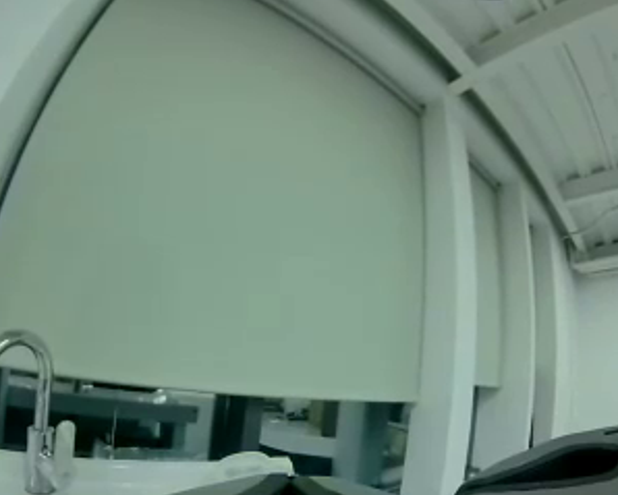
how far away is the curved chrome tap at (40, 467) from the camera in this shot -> ~1.0ft.
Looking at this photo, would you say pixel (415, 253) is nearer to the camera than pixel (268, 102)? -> No.
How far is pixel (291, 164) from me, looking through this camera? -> ~3.6ft.
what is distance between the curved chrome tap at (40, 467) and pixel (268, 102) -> ~3.9ft.
